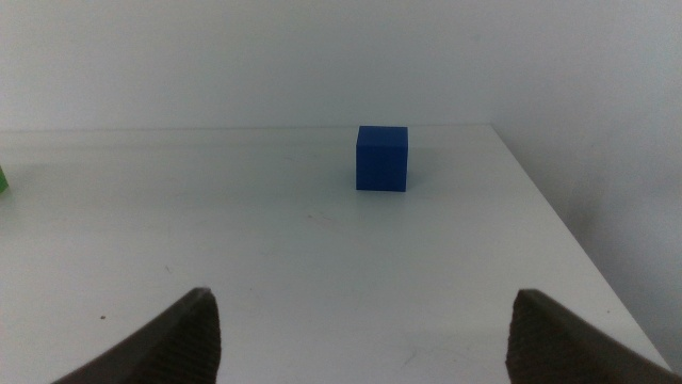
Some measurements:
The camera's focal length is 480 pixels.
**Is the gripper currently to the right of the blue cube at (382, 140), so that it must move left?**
No

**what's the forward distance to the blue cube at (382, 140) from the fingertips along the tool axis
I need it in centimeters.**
About 36.3 cm

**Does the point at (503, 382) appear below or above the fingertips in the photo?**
Below

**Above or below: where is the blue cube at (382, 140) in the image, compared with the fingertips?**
Above

